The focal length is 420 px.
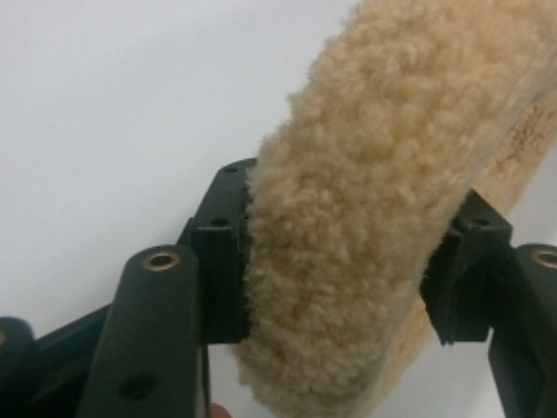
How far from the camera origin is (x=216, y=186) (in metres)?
0.10

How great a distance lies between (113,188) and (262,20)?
0.510 ft

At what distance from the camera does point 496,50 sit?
0.233 feet

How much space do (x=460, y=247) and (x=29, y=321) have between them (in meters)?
0.14

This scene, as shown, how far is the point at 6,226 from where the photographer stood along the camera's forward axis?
0.16 meters

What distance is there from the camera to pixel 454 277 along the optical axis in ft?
0.27

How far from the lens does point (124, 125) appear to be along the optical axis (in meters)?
0.20

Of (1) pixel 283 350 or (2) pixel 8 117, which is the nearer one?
(1) pixel 283 350

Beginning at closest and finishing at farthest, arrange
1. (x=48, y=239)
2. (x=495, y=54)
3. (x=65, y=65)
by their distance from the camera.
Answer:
(x=495, y=54) < (x=48, y=239) < (x=65, y=65)

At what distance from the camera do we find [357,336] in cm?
8.4

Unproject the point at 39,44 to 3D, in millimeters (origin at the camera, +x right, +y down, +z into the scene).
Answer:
(-124, -86, 224)

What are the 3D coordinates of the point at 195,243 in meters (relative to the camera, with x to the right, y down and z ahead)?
(-0.016, 0.007, 0.082)

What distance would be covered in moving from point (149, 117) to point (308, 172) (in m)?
0.15

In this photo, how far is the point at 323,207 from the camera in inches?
3.07

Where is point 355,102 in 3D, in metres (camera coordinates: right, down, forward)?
(0.014, -0.019, 0.074)

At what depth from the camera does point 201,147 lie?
20.1 cm

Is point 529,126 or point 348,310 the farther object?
point 529,126

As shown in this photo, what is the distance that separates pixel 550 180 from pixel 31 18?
30.3 centimetres

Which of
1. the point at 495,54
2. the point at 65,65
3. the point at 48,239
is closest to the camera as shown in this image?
the point at 495,54

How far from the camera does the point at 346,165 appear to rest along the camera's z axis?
7.5 centimetres

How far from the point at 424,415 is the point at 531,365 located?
94mm

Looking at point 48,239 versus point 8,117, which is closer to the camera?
point 48,239

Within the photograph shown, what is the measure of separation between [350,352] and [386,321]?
0.033ft
